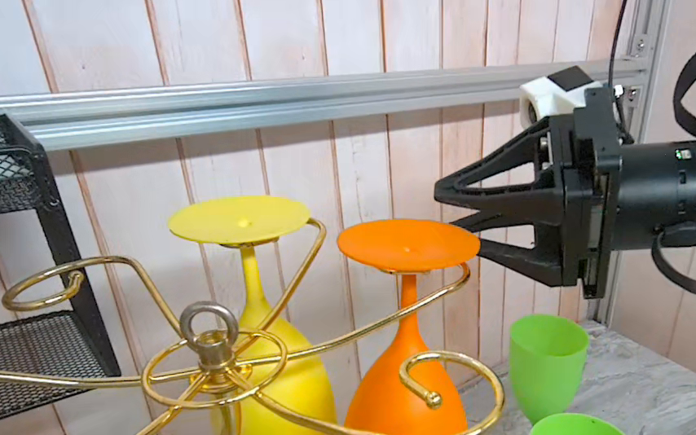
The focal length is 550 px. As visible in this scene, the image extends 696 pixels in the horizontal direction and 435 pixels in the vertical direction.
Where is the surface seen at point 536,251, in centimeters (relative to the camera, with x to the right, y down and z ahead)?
(10.7, 1.7, 29.9)

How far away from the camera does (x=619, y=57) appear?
75.5 centimetres

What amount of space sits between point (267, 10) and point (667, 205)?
37.9cm

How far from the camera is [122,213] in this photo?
496mm

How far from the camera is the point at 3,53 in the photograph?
0.450 meters

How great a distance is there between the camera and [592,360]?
0.732 metres

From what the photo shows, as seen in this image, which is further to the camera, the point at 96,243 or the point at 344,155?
the point at 344,155

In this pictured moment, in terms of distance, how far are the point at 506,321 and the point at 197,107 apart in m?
0.489

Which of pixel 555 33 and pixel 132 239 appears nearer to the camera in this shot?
pixel 132 239

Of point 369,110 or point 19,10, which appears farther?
point 369,110

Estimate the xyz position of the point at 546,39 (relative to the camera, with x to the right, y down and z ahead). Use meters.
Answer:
(0.247, -0.202, 0.687)

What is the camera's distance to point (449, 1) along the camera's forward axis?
2.007 ft

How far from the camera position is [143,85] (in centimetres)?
49.2

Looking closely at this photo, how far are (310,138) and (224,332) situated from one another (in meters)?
0.344

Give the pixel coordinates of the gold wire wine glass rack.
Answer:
[213, 379]

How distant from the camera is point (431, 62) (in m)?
0.616

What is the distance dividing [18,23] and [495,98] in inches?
15.77

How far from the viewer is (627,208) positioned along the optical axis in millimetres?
255
